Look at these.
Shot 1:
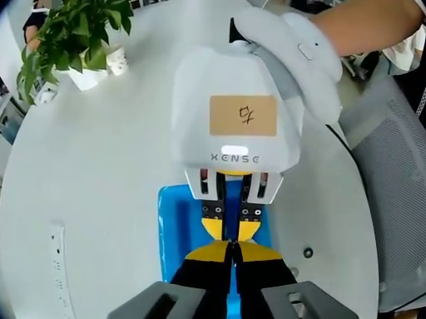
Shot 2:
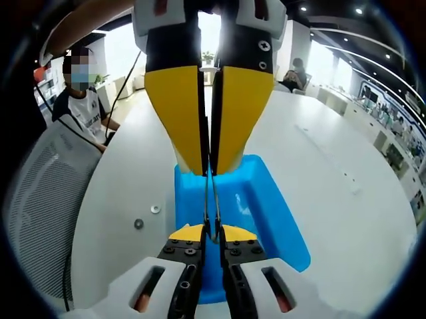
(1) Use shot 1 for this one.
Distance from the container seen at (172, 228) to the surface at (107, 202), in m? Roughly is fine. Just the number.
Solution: 0.13
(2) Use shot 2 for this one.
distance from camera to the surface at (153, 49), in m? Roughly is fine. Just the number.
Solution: 0.04
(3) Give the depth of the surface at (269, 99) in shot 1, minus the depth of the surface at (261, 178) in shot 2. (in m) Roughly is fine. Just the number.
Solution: -0.13
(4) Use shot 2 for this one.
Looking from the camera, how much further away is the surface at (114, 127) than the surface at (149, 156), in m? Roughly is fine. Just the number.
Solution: 0.46
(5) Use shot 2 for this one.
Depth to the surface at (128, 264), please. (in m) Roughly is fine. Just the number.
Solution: 0.12
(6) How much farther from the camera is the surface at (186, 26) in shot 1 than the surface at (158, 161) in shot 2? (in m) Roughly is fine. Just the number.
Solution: 0.29
